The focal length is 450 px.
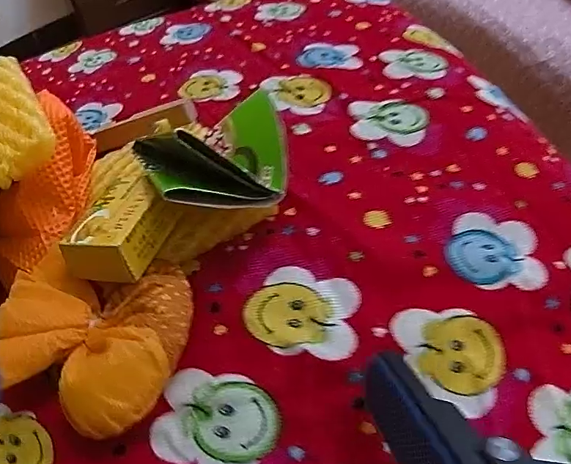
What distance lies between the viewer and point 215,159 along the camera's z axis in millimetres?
135

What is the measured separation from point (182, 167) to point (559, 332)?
0.452ft

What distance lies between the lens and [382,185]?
18.2 centimetres

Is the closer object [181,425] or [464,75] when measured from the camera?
[181,425]

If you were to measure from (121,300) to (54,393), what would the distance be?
0.140 ft

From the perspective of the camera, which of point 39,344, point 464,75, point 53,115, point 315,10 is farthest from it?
point 315,10

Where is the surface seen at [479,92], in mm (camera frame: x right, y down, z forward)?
(105, -71, 216)

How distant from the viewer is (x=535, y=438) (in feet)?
0.361

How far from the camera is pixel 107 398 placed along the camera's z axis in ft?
0.363

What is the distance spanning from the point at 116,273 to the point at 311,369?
6.8cm

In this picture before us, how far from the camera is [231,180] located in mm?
145

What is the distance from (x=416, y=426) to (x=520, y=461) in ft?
0.082

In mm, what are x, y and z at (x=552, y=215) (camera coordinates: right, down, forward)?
(108, -6, 158)

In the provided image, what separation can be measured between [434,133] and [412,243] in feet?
0.218

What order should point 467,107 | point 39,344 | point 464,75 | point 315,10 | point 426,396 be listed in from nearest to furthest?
1. point 426,396
2. point 39,344
3. point 467,107
4. point 464,75
5. point 315,10

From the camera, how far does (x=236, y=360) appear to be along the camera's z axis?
138mm

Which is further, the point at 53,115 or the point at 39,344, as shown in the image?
the point at 53,115

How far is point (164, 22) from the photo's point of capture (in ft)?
1.076

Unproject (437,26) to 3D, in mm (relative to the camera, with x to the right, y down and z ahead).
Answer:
(248, -308, 621)

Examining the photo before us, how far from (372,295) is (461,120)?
0.348 feet

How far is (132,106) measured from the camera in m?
0.248

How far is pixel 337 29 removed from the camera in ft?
0.920

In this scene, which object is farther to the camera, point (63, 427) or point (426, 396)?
point (63, 427)
